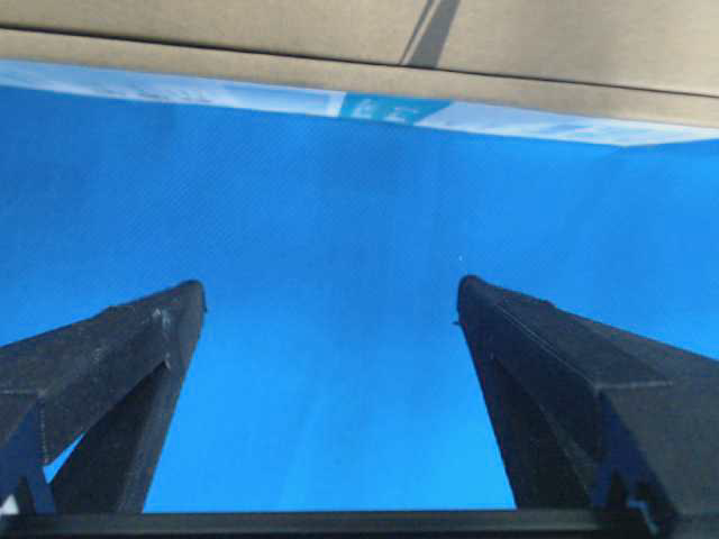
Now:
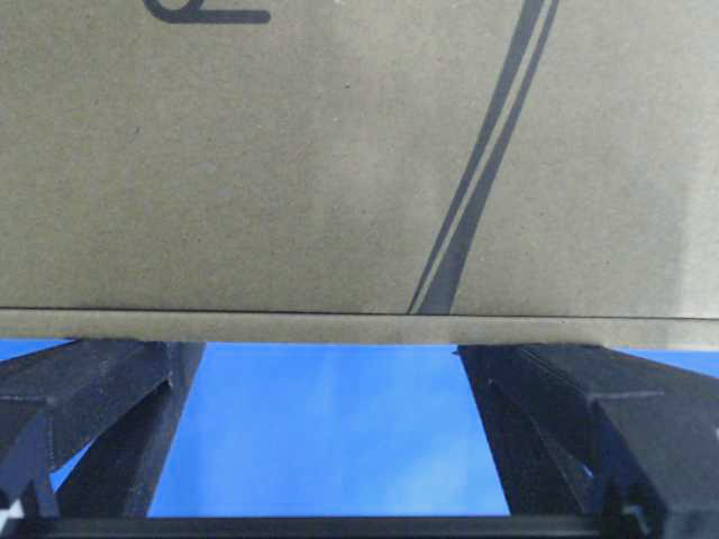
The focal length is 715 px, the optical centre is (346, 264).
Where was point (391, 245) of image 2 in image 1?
out of view
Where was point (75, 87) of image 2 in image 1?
out of view
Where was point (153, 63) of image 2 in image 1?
out of view
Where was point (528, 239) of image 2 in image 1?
out of view
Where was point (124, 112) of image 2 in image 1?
out of view
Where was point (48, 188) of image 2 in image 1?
out of view
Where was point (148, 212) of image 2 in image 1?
out of view
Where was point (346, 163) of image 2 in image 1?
out of view
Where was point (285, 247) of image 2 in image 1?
out of view
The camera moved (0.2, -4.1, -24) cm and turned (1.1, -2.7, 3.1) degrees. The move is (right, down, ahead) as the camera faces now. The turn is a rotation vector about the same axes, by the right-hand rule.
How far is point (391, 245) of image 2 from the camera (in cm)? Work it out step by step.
In image 1: out of view, so can't triangulate
Depth by eye ≈ 11.1 cm
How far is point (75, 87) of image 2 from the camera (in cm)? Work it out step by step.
In image 1: out of view, so can't triangulate
Depth by eye ≈ 10.4 cm
